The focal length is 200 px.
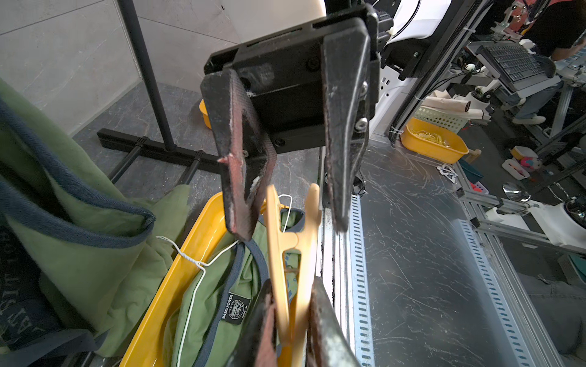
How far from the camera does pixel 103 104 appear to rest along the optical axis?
0.663 m

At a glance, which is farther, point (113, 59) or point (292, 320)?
point (113, 59)

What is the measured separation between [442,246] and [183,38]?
3.448 feet

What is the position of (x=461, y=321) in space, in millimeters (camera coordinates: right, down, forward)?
(392, 317, 477)

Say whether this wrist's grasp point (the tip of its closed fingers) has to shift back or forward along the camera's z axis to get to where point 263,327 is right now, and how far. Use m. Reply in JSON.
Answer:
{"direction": "back", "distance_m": 0.030}

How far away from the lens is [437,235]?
612 mm

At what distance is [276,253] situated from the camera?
76 mm

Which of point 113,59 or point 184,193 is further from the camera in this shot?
point 113,59

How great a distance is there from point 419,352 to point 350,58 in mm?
564

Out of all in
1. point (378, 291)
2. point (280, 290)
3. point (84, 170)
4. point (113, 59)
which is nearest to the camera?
point (280, 290)

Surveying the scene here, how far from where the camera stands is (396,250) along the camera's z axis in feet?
1.826

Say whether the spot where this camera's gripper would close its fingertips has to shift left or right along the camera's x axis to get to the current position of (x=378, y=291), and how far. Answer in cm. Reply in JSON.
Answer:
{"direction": "right", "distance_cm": 20.0}

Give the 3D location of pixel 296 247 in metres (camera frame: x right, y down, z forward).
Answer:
(0.002, 0.025, 0.076)

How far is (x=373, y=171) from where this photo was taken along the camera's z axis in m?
0.727

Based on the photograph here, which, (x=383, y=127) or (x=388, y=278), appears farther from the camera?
(x=383, y=127)

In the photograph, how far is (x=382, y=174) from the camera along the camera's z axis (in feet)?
2.385

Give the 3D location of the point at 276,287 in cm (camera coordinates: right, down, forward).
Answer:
(-0.6, 3.8, 7.4)

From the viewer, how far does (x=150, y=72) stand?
1.321 ft

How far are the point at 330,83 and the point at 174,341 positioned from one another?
0.393m

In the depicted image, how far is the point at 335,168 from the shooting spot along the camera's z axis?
0.085 meters

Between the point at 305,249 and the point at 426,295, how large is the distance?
1.915ft

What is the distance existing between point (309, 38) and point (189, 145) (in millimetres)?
633

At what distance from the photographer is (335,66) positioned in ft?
0.284

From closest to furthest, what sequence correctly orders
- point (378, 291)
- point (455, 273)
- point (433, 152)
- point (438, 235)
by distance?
point (378, 291) → point (455, 273) → point (438, 235) → point (433, 152)

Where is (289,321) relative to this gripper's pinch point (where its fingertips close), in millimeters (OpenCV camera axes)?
(-1, 0, -20)

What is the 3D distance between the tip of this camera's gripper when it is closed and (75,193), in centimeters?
18.3

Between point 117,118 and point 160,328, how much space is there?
1.954 ft
